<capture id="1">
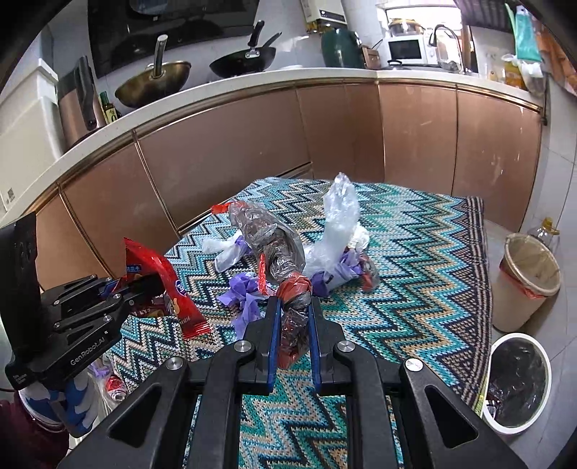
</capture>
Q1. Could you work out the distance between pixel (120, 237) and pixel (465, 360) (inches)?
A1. ~30.4in

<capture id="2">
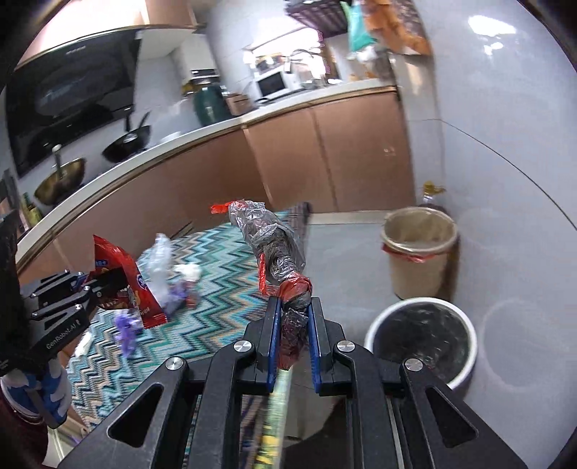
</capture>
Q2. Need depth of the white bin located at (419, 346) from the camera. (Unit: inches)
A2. ~19.2in

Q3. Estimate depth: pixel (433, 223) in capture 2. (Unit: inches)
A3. ~28.2in

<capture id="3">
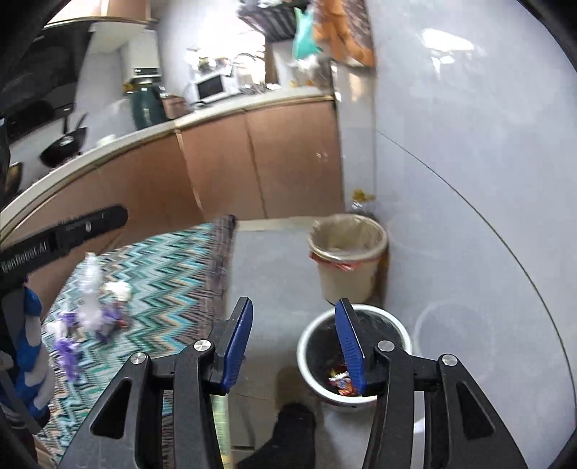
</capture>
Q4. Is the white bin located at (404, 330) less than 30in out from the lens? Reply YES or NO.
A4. YES

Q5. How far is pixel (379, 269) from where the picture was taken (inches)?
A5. ~33.1in

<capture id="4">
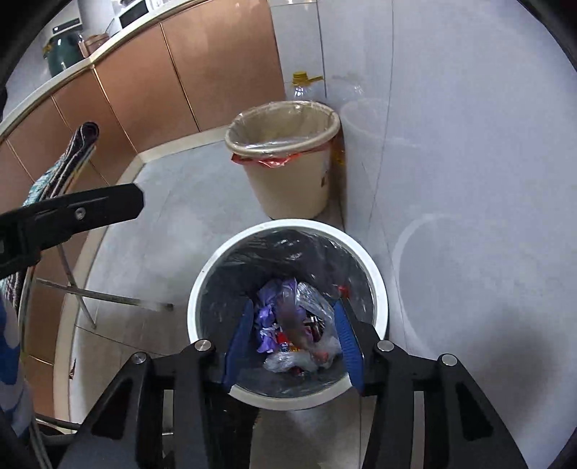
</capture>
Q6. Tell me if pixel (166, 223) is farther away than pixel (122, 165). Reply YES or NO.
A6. NO

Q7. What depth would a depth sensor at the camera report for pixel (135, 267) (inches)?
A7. ~25.4in

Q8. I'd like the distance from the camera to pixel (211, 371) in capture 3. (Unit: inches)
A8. ~2.5in

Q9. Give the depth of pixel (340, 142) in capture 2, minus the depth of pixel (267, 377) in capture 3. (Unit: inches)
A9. 15.8in

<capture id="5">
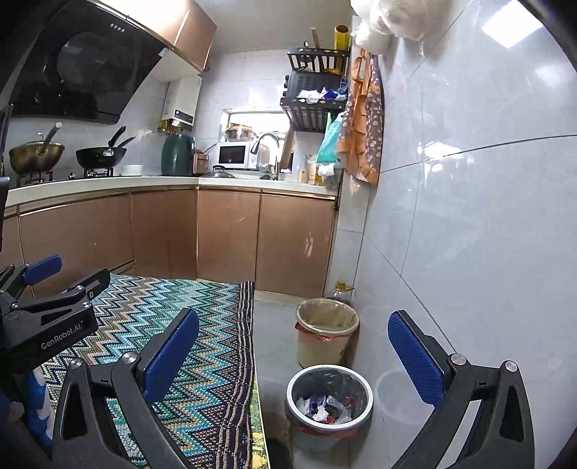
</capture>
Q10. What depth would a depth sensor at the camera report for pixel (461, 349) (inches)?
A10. ~9.0in

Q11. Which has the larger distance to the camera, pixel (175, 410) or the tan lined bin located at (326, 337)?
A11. the tan lined bin located at (326, 337)

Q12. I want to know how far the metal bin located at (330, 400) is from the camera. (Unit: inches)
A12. ~23.2in

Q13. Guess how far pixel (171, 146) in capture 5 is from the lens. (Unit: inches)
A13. ~50.9in

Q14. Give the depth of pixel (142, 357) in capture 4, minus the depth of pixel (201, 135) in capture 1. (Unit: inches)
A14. -19.1in

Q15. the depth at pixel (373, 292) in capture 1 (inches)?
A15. ~10.7in

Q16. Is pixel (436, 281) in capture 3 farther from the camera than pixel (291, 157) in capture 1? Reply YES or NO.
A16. NO

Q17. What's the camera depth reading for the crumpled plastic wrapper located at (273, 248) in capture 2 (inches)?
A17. ~5.2in

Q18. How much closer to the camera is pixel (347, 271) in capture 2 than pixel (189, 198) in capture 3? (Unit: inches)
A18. 9.2in

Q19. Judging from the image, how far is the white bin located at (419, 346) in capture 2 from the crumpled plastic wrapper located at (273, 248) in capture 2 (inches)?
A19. ~22.5in

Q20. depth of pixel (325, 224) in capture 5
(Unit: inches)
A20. ~51.3in

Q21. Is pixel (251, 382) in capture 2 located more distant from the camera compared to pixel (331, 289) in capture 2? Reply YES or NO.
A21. NO

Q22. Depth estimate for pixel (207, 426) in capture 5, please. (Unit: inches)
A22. ~8.8in

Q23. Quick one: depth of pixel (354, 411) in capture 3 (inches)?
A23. ~19.9in

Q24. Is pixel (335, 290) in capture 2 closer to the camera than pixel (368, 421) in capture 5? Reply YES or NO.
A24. NO

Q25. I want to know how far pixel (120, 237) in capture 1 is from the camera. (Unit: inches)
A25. ~19.5in

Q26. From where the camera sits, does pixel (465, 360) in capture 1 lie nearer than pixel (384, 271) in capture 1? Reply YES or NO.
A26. YES

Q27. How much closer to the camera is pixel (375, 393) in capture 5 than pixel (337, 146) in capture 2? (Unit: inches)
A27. 22.0in

